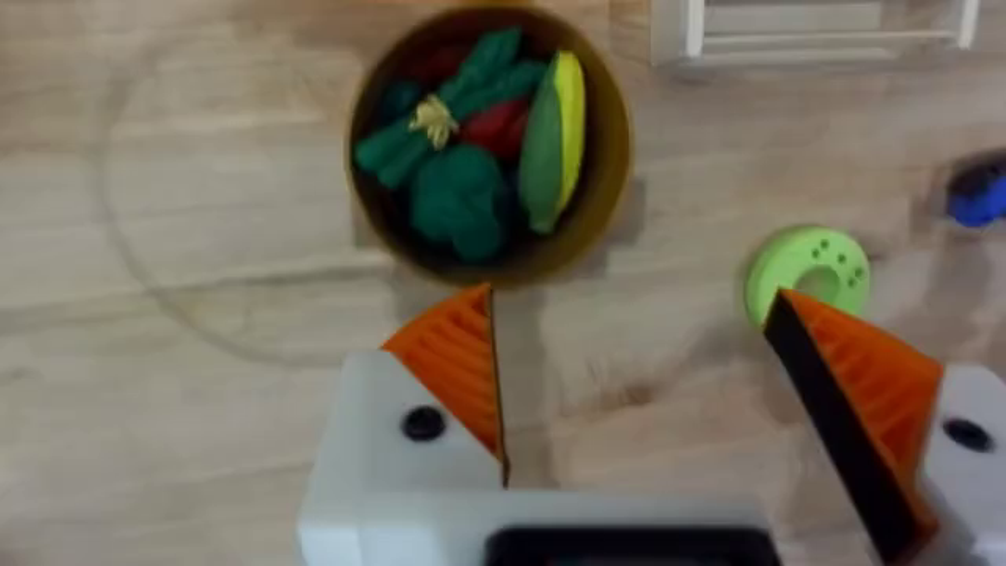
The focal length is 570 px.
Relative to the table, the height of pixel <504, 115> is 7 cm.
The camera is 37 cm above the table.
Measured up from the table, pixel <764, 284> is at 2 cm.
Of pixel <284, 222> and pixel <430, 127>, pixel <430, 127> is higher.
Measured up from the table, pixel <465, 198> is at 9 cm.
